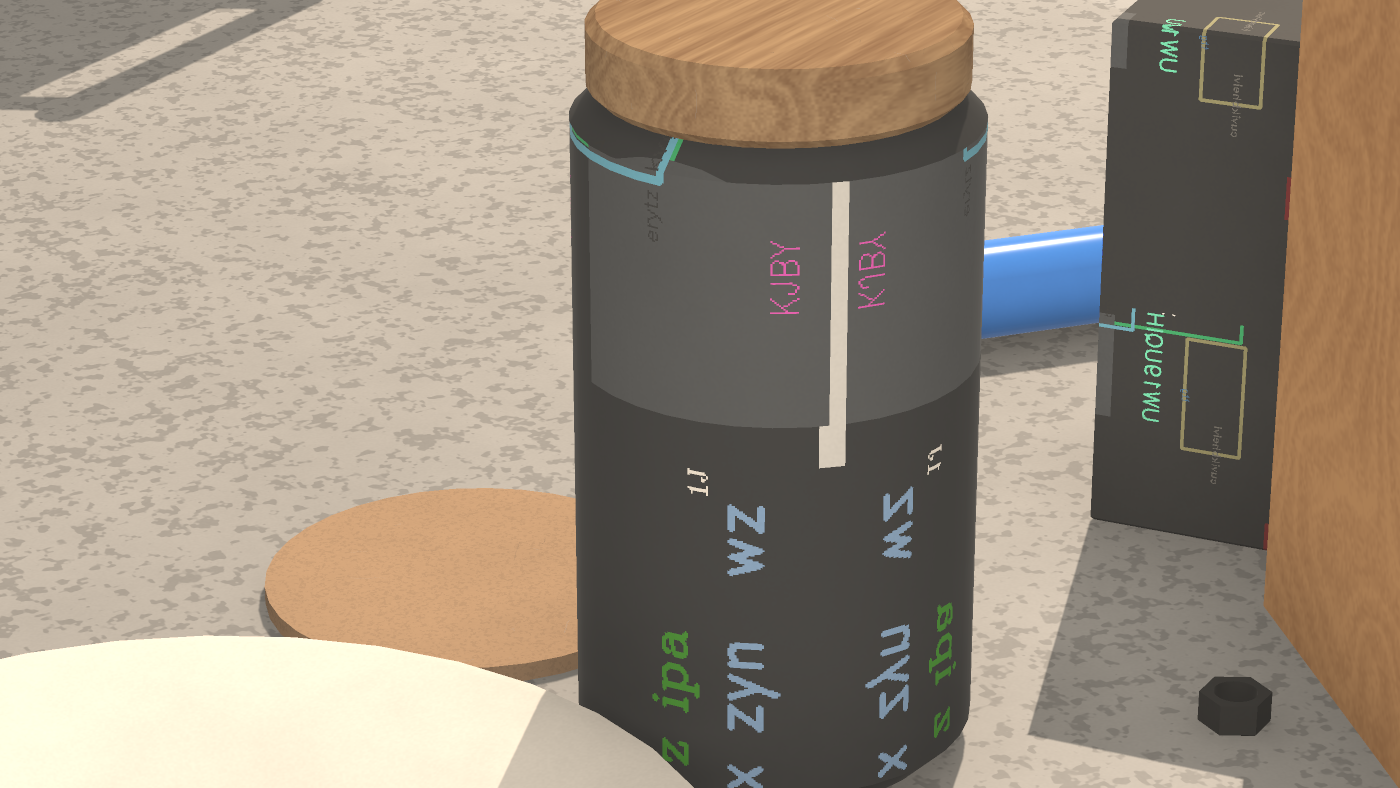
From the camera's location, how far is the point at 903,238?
678mm

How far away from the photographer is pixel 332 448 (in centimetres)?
88.2

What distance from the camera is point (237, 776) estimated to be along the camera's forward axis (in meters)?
0.724

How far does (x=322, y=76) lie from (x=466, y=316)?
0.666ft

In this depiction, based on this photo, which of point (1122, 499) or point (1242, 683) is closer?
point (1242, 683)

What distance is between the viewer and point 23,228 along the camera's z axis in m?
1.017

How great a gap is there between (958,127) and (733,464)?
0.075m

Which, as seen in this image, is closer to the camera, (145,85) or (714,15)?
(714,15)

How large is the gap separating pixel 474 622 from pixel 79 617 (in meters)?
0.086

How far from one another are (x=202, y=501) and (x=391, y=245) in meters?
0.167

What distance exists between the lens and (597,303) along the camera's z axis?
2.287 ft

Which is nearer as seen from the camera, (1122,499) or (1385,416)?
(1385,416)

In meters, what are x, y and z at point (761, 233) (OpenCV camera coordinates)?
(0.011, -0.029, 0.671)

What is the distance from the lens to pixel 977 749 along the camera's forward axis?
2.447 ft

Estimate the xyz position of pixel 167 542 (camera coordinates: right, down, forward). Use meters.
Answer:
(-0.119, 0.033, 0.835)

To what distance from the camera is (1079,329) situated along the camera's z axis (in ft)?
3.115

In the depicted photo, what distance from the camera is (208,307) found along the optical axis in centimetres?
96.4
